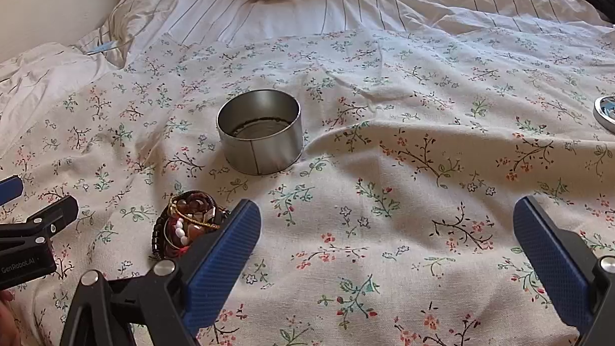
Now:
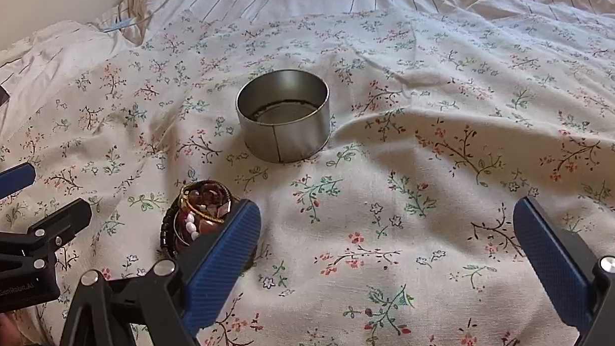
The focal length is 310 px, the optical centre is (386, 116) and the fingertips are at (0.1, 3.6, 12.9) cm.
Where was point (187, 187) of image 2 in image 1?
[175, 197]
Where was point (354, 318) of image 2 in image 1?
[327, 305]
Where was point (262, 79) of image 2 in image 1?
[240, 99]
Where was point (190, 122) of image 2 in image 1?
[174, 140]
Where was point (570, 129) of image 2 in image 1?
[525, 132]
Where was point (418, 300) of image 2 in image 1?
[383, 287]
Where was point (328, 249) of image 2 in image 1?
[303, 248]
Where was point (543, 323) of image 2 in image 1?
[501, 306]
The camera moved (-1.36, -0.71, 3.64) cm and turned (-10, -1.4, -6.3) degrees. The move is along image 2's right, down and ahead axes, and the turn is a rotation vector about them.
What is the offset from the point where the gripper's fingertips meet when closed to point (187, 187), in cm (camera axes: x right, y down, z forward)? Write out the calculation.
Match in image 1: (175, 197)
Lens distortion: too large to triangulate
Depth ≈ 18.9 cm
Right of the camera ≈ -14.6 cm
Down from the camera ≈ 5.2 cm
Offset = (right, down, depth) - fingertips = (-14.6, 5.2, 18.9) - (0.1, 3.6, 12.9) = (-14.7, 1.6, 6.0) cm
If I closed now, would that point be between the fingertips? no
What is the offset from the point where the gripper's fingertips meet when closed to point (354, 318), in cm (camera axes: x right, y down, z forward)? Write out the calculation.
Match in image 1: (327, 305)
Lens distortion: too large to triangulate
Depth ≈ 14.6 cm
Right of the camera ≈ -1.8 cm
Down from the camera ≈ 11.2 cm
Offset = (right, down, depth) - fingertips = (-1.8, 11.2, 14.6) - (0.1, 3.6, 12.9) = (-1.9, 7.6, 1.7) cm
If I closed now, would that point be between the fingertips? no
